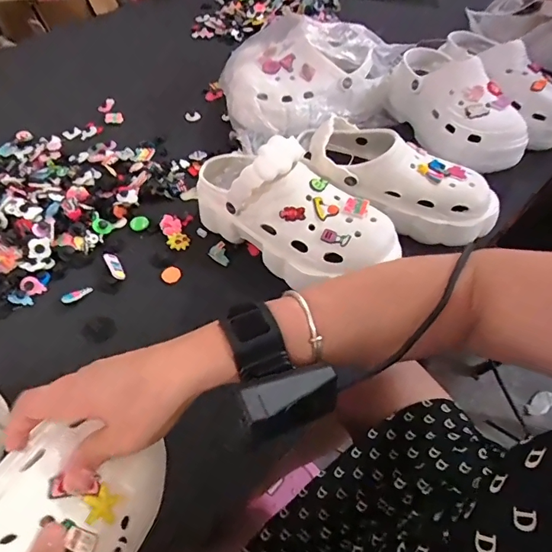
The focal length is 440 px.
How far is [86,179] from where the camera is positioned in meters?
0.638

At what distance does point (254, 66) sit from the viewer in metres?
0.664

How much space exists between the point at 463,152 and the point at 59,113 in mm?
2239

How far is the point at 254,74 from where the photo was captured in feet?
2.148

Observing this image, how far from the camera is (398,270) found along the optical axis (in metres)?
0.344

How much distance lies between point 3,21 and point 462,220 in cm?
228.1

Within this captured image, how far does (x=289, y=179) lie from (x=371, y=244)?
0.373 ft

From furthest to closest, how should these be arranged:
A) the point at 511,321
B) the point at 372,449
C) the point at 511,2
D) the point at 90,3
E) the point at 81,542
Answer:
the point at 90,3
the point at 511,2
the point at 372,449
the point at 511,321
the point at 81,542

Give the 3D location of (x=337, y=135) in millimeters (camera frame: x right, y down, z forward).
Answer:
(80, -183, 573)

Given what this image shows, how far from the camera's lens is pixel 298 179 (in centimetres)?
48.9

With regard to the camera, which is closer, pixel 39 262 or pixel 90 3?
pixel 39 262

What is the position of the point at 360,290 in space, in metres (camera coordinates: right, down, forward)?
(0.064, 0.011, 0.335)

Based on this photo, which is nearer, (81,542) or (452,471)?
(81,542)

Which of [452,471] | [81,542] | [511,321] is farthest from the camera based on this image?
[452,471]

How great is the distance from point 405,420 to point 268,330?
0.397 meters

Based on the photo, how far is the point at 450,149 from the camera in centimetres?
64.5

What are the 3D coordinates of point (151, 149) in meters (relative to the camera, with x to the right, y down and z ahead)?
(-0.193, -0.195, 0.676)

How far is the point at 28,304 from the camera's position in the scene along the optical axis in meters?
0.510

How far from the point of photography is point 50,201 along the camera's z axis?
580 millimetres

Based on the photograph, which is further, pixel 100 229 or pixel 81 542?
pixel 100 229

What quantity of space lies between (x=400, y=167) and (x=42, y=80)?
2.215m

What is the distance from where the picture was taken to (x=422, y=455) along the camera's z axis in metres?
0.567

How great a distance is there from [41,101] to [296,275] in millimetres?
2250
